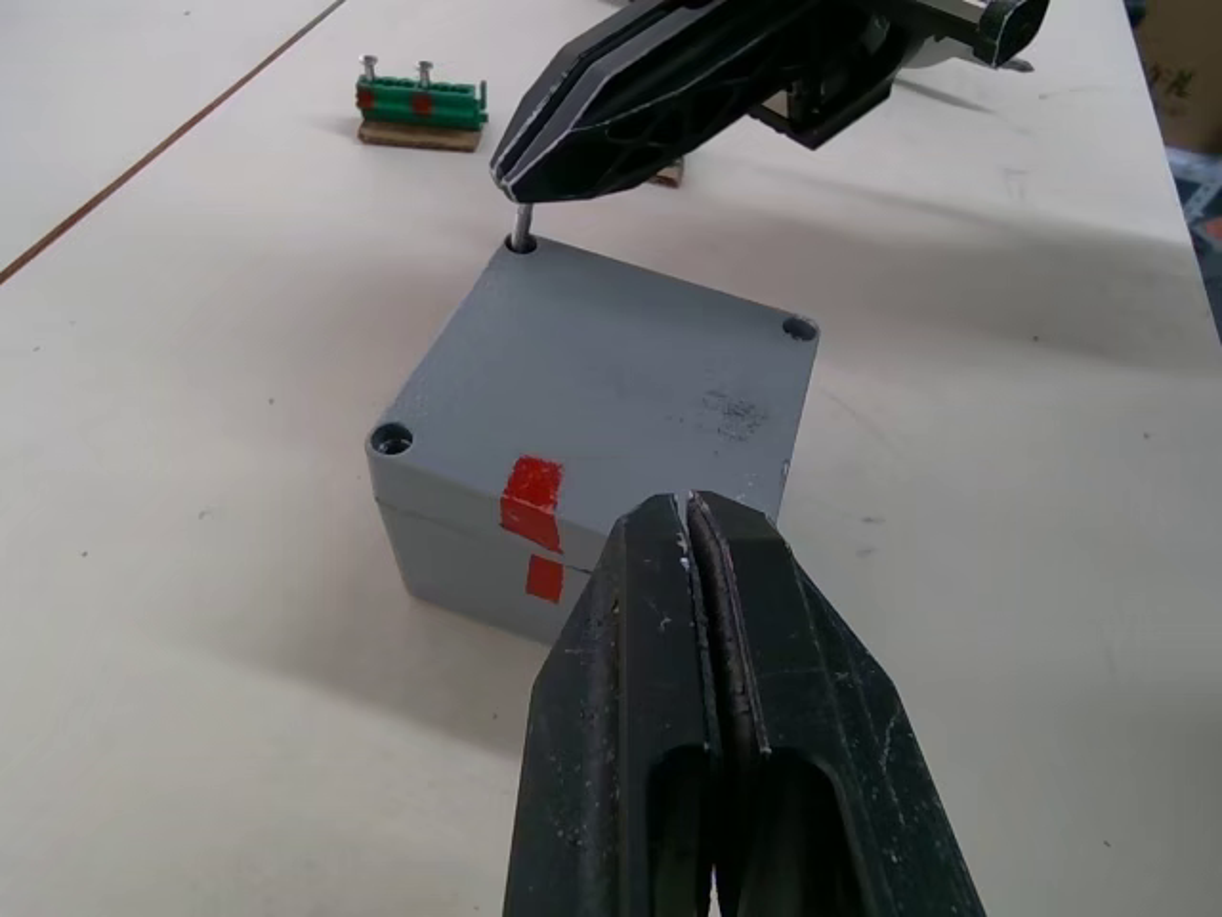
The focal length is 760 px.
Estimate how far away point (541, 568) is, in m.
0.146
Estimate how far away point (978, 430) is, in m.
0.232
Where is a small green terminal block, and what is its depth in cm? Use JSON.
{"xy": [417, 106], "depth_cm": 27.7}
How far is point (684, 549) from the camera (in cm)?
7.8
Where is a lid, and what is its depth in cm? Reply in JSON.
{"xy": [640, 388], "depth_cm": 15.1}
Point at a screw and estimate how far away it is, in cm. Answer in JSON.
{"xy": [520, 241], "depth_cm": 17.3}
